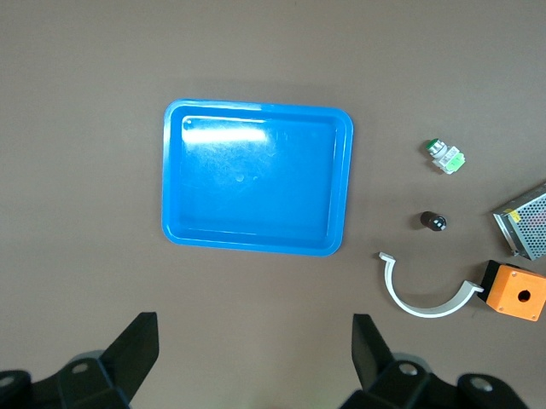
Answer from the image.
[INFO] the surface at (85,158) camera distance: 62.3 centimeters.
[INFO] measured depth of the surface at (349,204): 61.3 centimeters.
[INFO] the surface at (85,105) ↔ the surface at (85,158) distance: 9.7 centimeters.
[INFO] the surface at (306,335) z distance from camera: 65.5 centimeters.
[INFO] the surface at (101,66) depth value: 59.6 centimeters.
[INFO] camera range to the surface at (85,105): 60.8 centimeters.
